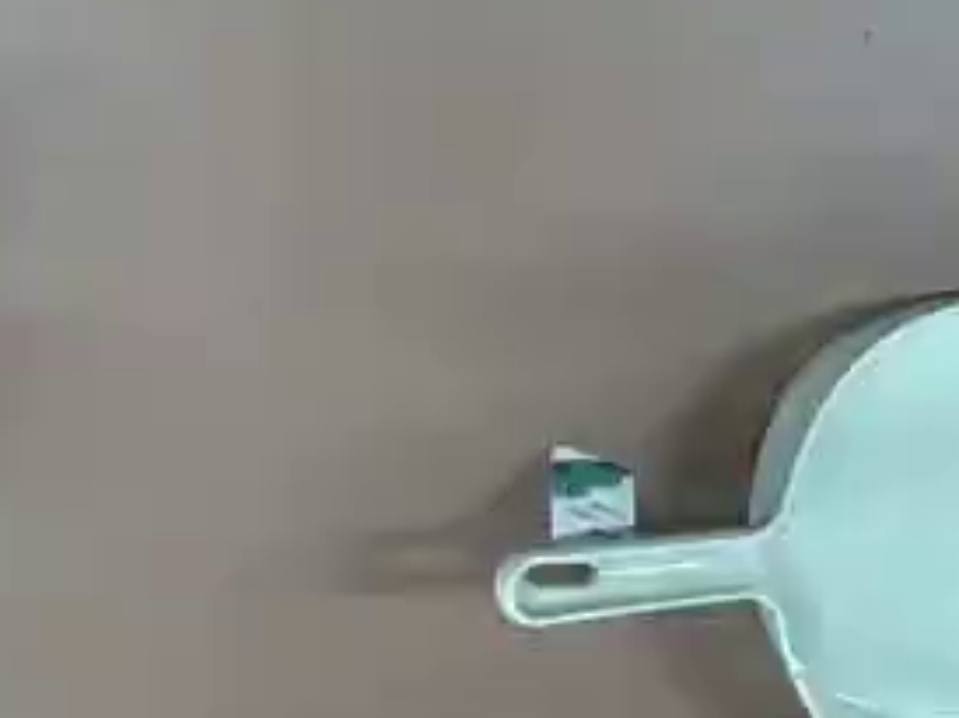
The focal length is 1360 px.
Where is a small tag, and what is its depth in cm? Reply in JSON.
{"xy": [589, 499], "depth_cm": 63.5}
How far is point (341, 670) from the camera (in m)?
0.648
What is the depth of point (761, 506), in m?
0.632
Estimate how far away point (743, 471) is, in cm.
64.2
